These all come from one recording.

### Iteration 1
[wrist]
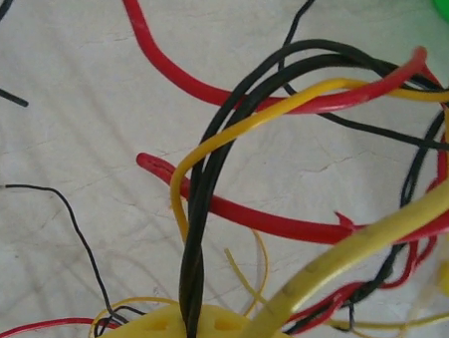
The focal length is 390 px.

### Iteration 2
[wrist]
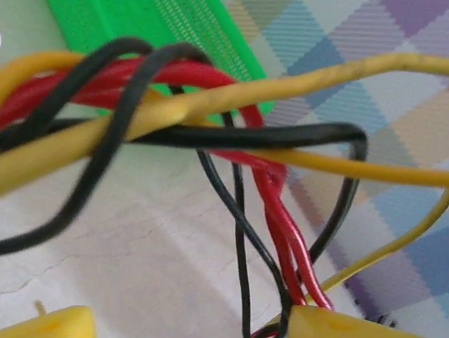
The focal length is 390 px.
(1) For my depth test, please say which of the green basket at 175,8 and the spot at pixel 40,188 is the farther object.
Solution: the green basket at 175,8
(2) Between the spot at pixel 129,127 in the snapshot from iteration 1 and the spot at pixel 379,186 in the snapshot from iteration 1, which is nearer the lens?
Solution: the spot at pixel 129,127 in the snapshot from iteration 1
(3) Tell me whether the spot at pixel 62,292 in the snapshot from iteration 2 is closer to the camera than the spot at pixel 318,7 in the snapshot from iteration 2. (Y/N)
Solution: Y
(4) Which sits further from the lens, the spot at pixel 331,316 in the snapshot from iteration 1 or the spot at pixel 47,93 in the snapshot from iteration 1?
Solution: the spot at pixel 331,316 in the snapshot from iteration 1
